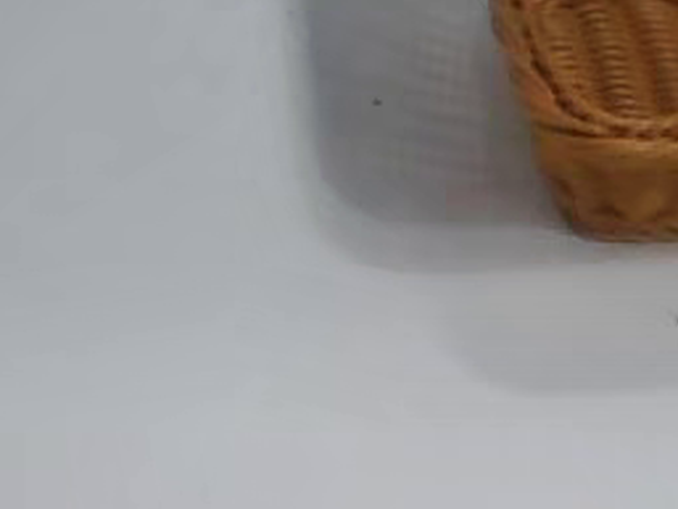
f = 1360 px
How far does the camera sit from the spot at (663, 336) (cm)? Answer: I'd estimate 41.1 cm.
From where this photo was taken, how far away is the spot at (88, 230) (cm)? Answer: 43.3 cm from the camera.
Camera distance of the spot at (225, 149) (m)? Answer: Somewhere near 0.458 m.
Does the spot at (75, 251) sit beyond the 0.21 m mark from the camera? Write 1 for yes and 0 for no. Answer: 1
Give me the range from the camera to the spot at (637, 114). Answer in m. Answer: 0.460 m or so.
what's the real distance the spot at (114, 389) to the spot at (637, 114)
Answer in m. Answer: Just about 0.197 m.
